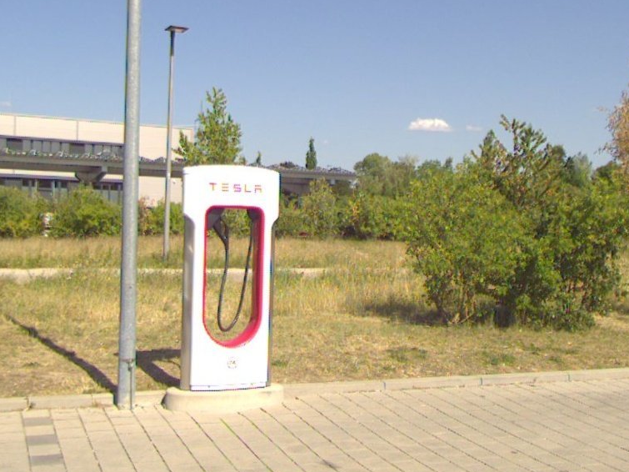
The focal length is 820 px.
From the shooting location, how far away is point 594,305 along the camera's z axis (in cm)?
1079

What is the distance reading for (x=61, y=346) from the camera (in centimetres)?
759

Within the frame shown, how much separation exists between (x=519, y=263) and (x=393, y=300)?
1.94 m

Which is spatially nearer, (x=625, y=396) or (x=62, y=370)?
(x=62, y=370)

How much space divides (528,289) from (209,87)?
21617mm

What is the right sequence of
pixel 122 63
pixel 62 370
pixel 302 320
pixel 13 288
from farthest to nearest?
pixel 13 288
pixel 302 320
pixel 62 370
pixel 122 63

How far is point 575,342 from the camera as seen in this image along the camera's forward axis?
30.0 feet

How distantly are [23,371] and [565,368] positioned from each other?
16.4 ft

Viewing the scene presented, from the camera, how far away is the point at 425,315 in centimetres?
1028

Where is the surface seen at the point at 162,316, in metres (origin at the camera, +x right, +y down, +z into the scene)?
(-1.81, 0.92, 9.65)

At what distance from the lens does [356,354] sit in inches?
311

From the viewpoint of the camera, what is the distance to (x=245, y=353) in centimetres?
650

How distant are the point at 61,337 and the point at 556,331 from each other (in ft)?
18.6

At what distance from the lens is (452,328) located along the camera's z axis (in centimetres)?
952

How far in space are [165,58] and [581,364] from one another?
12.5m

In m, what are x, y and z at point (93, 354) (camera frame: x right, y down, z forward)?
(-2.03, 1.04, 7.47)

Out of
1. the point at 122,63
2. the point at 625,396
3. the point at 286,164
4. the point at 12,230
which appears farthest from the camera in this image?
the point at 286,164

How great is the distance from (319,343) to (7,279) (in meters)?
6.77

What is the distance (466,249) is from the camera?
9481 millimetres

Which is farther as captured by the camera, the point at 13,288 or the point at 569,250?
the point at 13,288

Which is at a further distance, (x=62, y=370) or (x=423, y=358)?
(x=423, y=358)

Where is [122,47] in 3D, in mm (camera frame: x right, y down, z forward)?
(-1443, -1358, 6094)

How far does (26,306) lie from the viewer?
33.0ft
